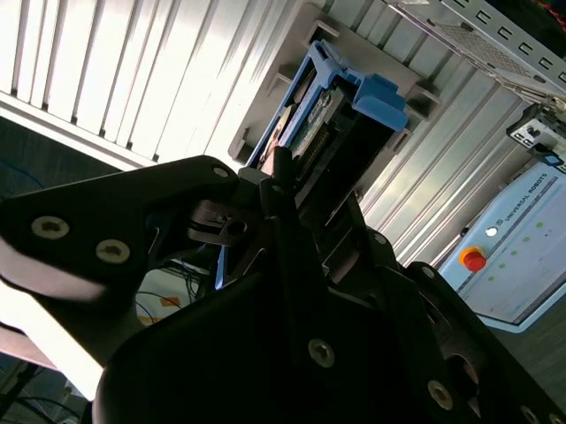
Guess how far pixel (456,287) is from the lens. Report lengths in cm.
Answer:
56.6 cm
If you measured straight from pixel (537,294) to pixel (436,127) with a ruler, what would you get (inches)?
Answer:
14.4 in
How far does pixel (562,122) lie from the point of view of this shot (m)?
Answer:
0.343 m
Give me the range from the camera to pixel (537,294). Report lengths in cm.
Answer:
59.5 cm
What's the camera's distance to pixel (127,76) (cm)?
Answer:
45.1 cm
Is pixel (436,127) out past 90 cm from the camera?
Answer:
Nope
